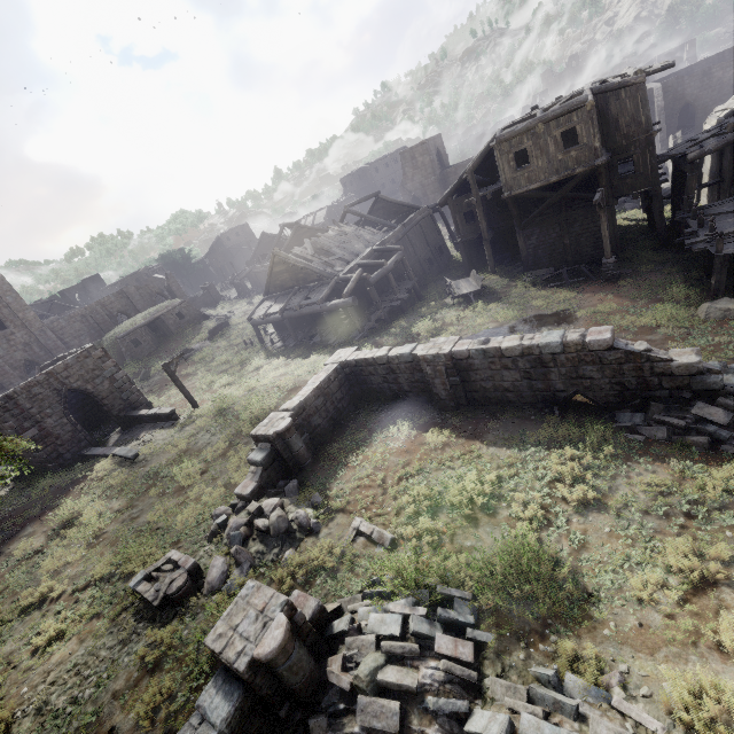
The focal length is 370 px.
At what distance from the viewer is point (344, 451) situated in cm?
1391

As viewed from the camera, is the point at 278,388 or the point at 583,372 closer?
the point at 583,372

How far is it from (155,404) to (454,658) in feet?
83.5

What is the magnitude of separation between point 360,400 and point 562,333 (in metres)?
8.57

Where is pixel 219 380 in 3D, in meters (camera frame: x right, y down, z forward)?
(-10.13, 0.91, 25.22)

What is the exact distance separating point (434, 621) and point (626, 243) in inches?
1052

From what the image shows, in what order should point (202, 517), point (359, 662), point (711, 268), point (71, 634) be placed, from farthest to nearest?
1. point (711, 268)
2. point (202, 517)
3. point (71, 634)
4. point (359, 662)

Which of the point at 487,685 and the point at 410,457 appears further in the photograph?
the point at 410,457

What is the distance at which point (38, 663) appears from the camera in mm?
9461

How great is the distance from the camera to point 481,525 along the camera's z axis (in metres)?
9.18

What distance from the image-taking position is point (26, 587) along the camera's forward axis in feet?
41.6

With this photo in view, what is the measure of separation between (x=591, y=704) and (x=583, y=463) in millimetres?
5561

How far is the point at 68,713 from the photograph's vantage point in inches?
321

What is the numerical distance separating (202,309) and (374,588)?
159 ft

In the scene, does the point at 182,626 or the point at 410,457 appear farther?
the point at 410,457

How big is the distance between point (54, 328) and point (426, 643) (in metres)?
45.7

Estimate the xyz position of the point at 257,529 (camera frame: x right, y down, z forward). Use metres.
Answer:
(-3.26, 4.83, 10.93)

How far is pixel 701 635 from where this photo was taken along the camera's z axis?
578cm

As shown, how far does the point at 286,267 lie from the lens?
89.9 feet

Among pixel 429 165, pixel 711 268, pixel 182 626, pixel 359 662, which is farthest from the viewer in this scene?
pixel 429 165

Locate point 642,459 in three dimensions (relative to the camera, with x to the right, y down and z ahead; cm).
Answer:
(705, 236, 938)

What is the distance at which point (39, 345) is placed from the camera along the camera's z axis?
36094 millimetres

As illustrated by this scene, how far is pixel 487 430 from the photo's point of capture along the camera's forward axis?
40.3ft
